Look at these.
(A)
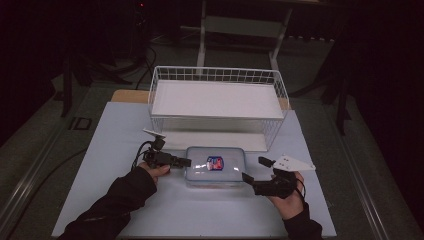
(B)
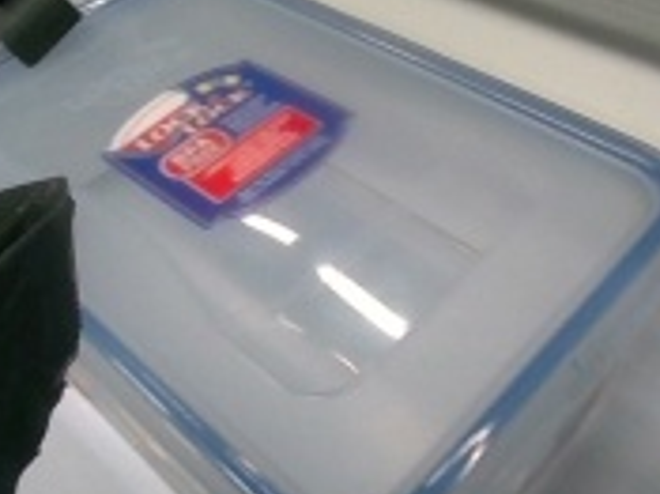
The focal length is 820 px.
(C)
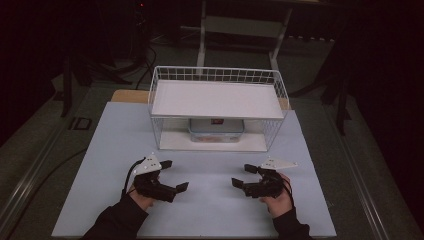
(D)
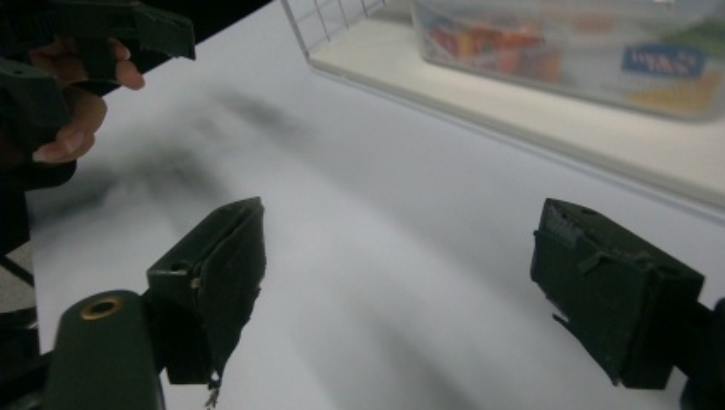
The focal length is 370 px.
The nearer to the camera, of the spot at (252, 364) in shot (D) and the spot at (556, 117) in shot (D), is the spot at (252, 364) in shot (D).
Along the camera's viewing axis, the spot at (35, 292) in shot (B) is 8.1cm out.
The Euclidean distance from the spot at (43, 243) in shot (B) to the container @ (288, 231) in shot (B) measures 10.2cm.
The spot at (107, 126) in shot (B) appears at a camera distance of 21.5cm.
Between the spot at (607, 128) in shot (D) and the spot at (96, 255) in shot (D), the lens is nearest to the spot at (607, 128) in shot (D).
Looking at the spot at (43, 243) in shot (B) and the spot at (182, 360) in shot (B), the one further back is the spot at (182, 360) in shot (B).
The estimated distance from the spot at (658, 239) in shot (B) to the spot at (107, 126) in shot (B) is 13.8cm.
